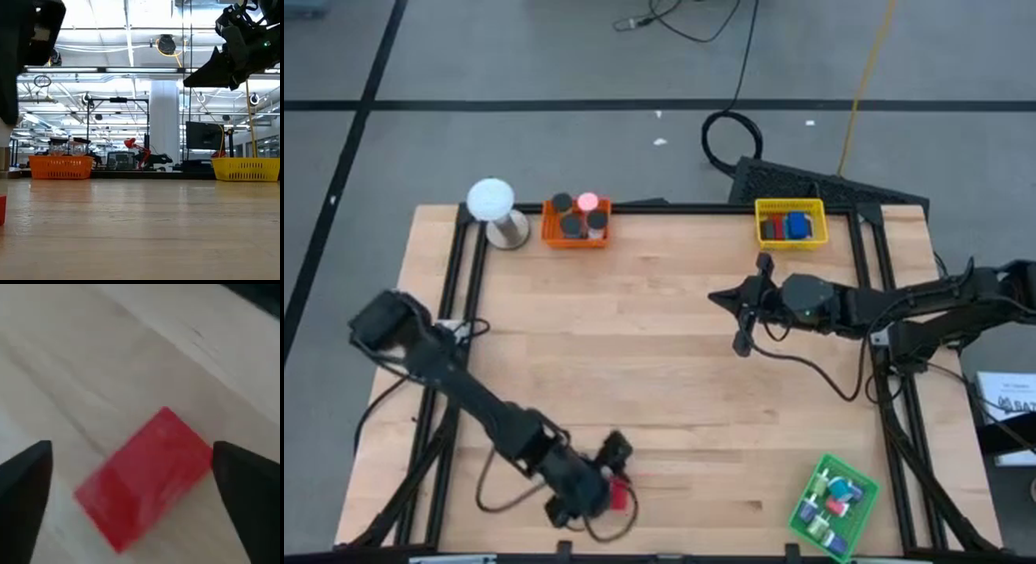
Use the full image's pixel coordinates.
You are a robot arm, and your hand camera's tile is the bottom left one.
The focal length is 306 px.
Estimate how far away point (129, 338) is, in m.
0.173
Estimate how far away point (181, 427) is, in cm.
14.2
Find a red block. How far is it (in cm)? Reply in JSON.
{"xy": [147, 478], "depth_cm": 13.7}
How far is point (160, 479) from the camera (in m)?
0.136
